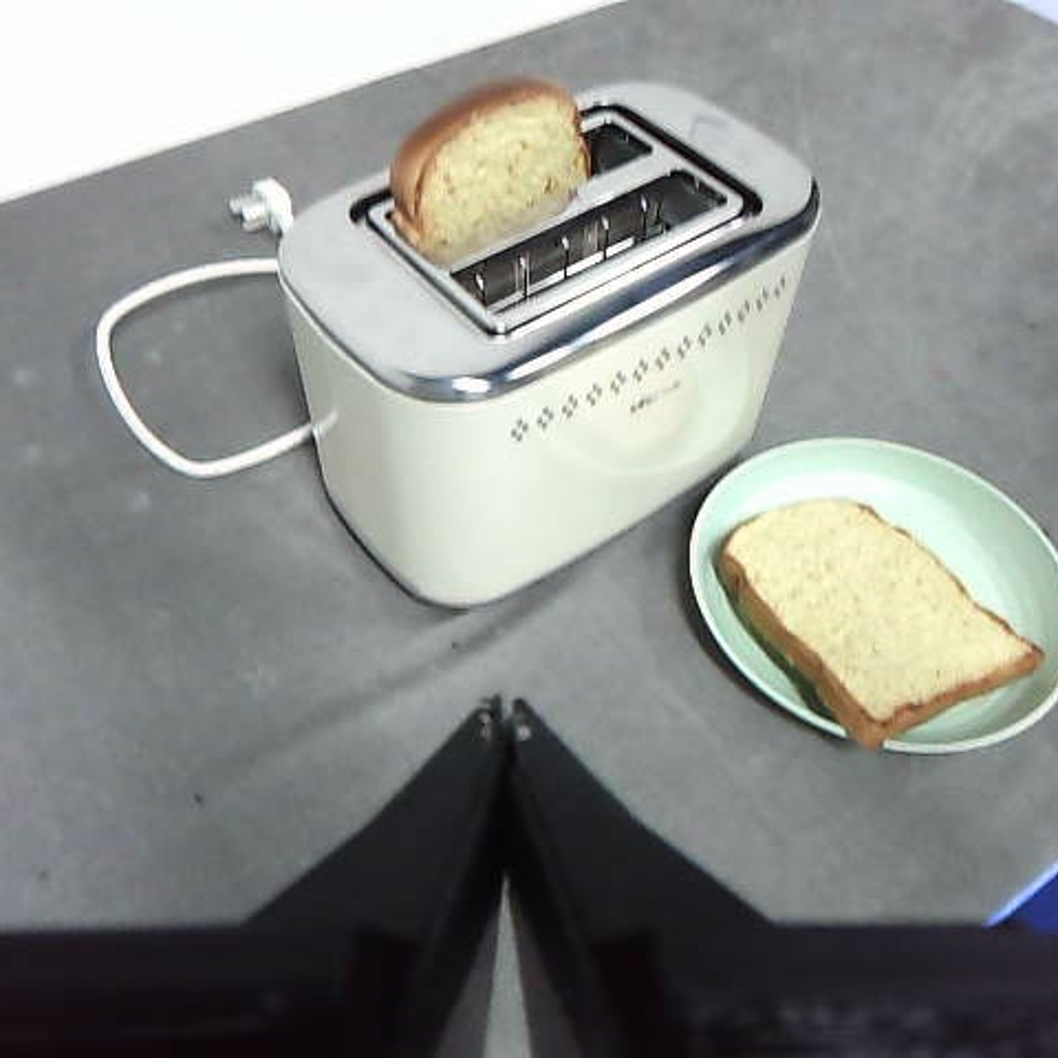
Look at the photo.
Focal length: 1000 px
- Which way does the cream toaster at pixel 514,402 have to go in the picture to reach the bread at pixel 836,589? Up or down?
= down
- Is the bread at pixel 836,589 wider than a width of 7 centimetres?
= yep
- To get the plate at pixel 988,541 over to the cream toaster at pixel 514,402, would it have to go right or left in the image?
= left
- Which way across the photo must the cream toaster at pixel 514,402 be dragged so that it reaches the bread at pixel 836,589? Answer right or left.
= right
